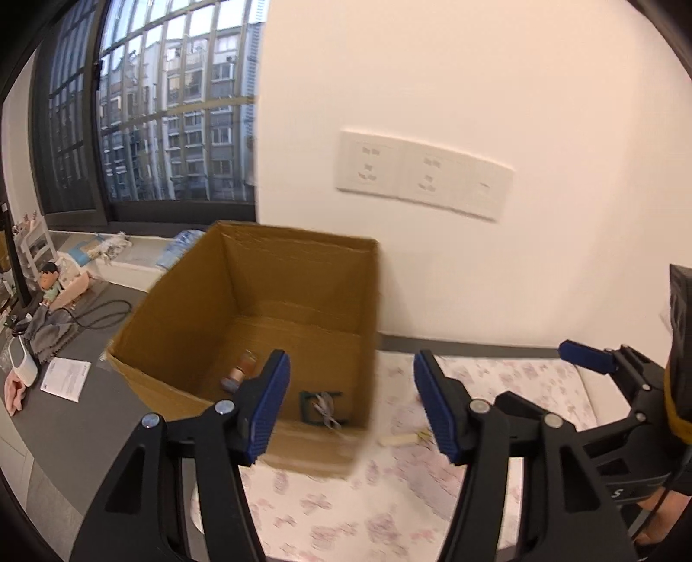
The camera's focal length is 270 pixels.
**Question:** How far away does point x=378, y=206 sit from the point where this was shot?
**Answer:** 38.0 centimeters

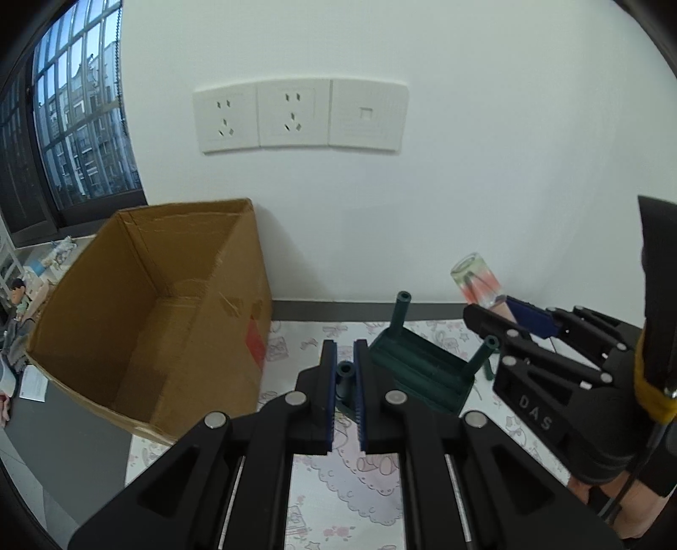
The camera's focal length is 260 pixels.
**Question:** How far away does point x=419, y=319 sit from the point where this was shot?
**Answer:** 46.8 centimeters

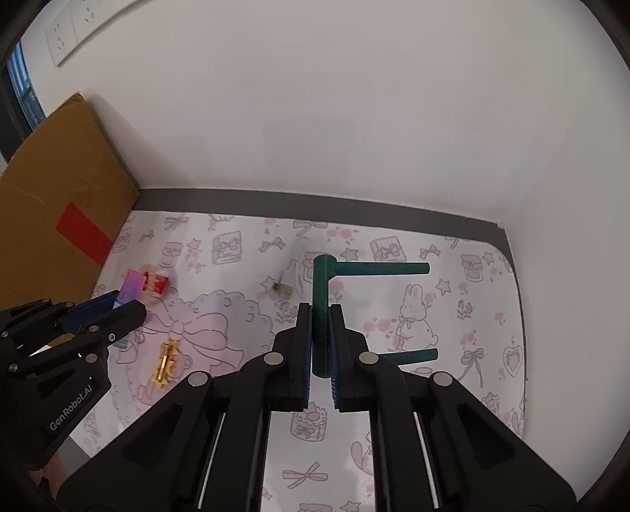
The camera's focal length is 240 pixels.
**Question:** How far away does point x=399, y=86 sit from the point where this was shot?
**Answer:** 17.2 centimeters

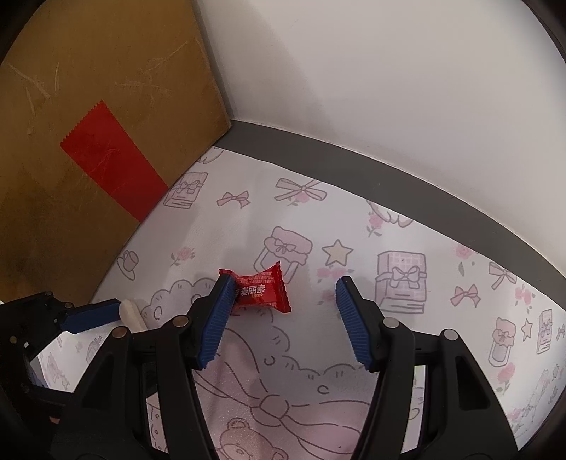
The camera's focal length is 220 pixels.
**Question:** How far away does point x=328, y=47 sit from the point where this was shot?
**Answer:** 11.4 centimeters

